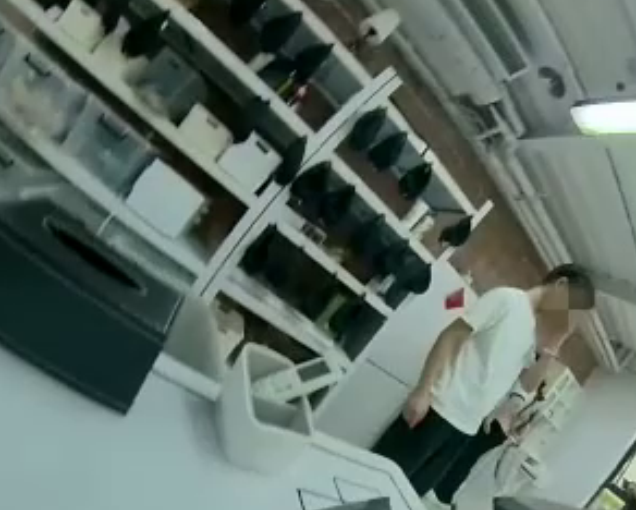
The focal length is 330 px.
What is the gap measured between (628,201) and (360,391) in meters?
2.59

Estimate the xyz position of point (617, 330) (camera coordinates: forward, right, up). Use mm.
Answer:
(3069, 3911, -835)

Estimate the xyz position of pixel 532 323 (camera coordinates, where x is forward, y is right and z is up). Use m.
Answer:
(1.195, 0.917, -0.272)

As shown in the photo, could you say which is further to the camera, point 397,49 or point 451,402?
point 397,49

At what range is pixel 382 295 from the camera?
90.39 inches

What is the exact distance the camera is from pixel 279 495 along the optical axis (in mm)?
319

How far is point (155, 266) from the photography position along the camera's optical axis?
6.134 ft

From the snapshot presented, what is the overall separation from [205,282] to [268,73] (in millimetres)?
1158

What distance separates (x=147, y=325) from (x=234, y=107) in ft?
7.09

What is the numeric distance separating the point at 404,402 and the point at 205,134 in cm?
213.9

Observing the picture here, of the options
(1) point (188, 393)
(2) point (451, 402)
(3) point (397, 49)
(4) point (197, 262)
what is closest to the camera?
(1) point (188, 393)

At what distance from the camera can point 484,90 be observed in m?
2.10

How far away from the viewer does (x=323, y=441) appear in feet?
1.62

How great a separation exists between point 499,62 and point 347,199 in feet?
4.38

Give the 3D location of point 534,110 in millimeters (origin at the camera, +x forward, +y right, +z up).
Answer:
(2178, 1558, 1237)

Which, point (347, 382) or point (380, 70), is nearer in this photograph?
point (347, 382)

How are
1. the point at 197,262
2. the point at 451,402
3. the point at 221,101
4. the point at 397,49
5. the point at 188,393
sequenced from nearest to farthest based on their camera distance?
the point at 188,393 → the point at 451,402 → the point at 197,262 → the point at 221,101 → the point at 397,49

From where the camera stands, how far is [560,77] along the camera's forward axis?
1411 mm

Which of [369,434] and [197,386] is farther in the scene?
[369,434]

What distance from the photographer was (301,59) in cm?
172.4

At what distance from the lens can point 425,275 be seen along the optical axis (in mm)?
2013

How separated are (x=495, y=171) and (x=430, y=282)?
1342 mm

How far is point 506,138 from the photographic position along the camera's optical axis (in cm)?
229.5
